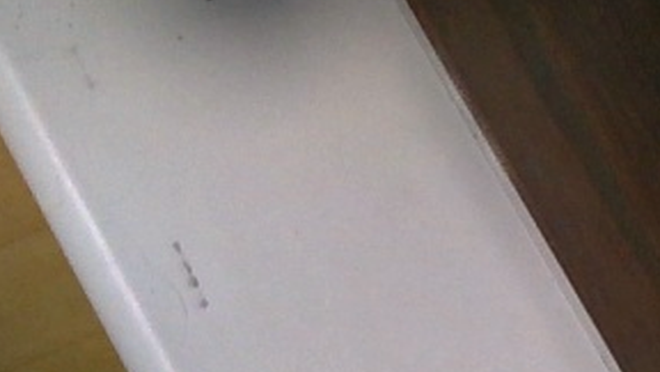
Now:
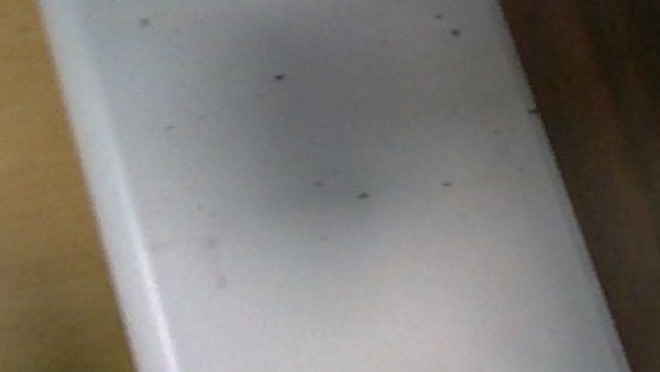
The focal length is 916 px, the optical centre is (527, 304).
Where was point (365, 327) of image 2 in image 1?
[233, 110]
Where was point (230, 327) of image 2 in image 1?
[106, 122]
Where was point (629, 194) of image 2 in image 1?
out of view
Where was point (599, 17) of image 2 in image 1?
out of view
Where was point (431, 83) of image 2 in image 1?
out of view
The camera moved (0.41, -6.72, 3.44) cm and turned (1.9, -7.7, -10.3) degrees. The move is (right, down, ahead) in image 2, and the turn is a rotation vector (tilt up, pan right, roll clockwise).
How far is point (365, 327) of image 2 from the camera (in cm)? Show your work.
Same point in image 1: (233, 110)
Lens distortion: small
Corrected for the turn = (233, 110) rotated by (-1.9, 7.7, 10.3) degrees = (400, 110)
Disparity in y = 110 - 327 = -217 px
Pixels from centre = 110 - 304 = -194 px
Depth = (focal length × move down - pixels from centre × move ahead) / disparity = (916 × (-6.72) - (-194) × 3.44) / (-217) = (-6155.52 - (-667.36)) / (-217) = -5488.16 / (-217) = 25.3 cm
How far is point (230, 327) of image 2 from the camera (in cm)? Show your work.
Same point in image 1: (106, 122)
Lens distortion: small
Corrected for the turn = (106, 122) rotated by (-1.9, 7.7, 10.3) degrees = (283, 104)
Disparity in y = 104 - 327 = -223 px
Pixels from centre = 104 - 304 = -200 px
Depth = (focal length × move down - pixels from centre × move ahead) / disparity = (916 × (-6.72) - (-200) × 3.44) / (-223) = (-6155.52 - (-688)) / (-223) = -5467.52 / (-223) = 24.5 cm
